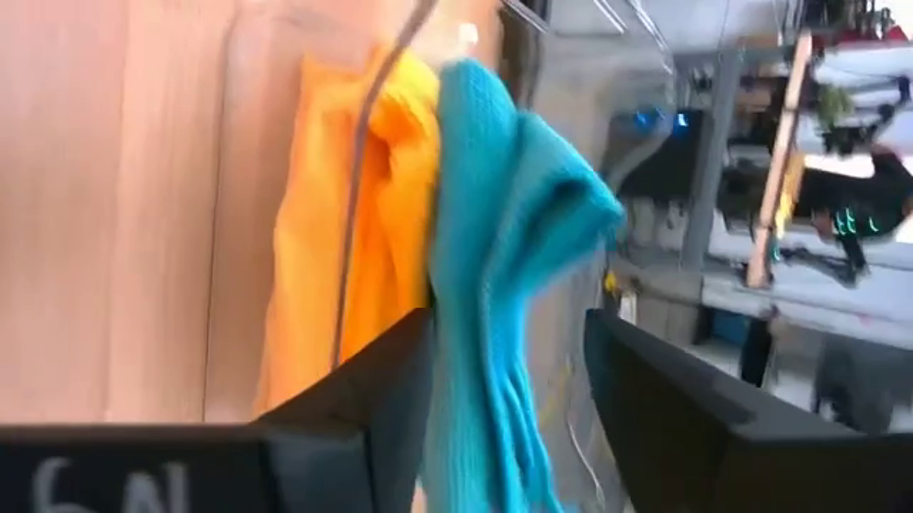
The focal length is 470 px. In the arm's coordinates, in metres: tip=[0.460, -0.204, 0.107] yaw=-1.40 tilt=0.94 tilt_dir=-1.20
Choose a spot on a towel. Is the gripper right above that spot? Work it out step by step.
Towel: at (528, 205)
Going straight down, the gripper lands at: (373, 304)
Offset right in the picture ≈ 0.020 m
Offset up in the picture ≈ 0.029 m
Picture right, in the arm's axes = (cos(yaw), sin(yaw)) = (cos(-1.40), sin(-1.40)) = (0.170, -0.985)
Picture up, in the arm's axes = (-sin(yaw), cos(yaw)) = (0.985, 0.170)
Move = offset right * picture right + offset up * picture up = 0.020 * (0.170, -0.985) + 0.029 * (0.985, 0.170) = (0.032, -0.015) m
Goal = tip + move = (0.460, -0.204) + (0.032, -0.015) = (0.492, -0.219) m
Distance to move = sqrt(0.032^2 + (-0.015)^2) = 0.035 m
Lined up (within 0.02 m)? 0.035 >= 0.02, so no
